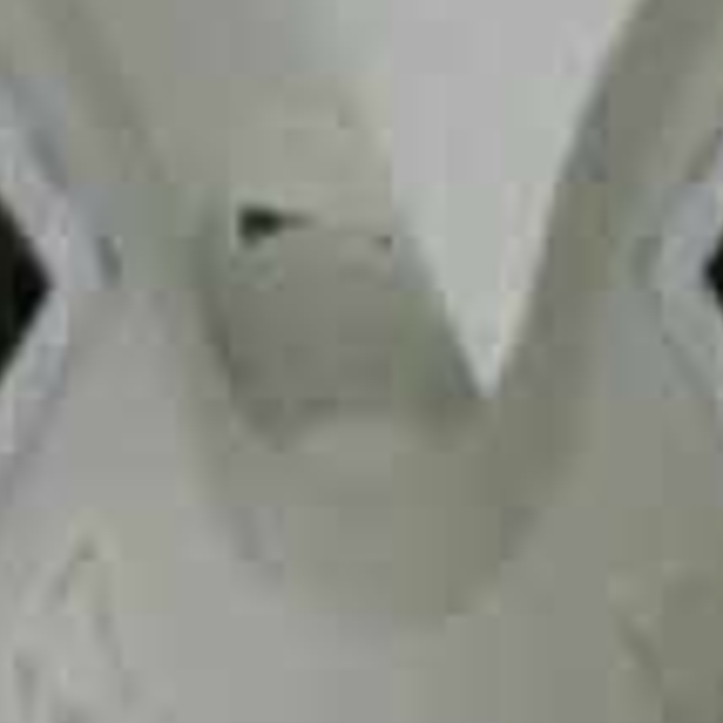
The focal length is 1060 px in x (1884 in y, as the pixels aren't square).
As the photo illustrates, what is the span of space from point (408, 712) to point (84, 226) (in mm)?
25

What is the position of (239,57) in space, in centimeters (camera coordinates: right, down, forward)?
(-1.9, -2.7, 16.8)

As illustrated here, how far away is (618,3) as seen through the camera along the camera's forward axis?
0.568 feet

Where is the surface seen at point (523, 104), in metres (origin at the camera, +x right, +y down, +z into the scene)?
(0.026, -0.023, 0.174)

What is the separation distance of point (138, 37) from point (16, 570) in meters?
0.115

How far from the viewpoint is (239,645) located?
0.203 ft

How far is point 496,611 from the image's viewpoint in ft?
0.208

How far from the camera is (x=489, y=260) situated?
0.582 ft

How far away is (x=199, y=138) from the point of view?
0.553ft

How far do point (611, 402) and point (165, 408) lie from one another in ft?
0.082

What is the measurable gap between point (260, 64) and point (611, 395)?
11.5 cm

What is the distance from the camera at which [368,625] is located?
6.3cm

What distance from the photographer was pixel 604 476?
0.204 ft

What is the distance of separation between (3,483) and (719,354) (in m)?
0.039

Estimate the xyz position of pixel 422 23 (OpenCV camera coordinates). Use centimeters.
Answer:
(1.0, -3.0, 17.0)

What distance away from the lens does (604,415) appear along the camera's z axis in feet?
0.201

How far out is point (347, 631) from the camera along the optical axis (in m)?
0.063
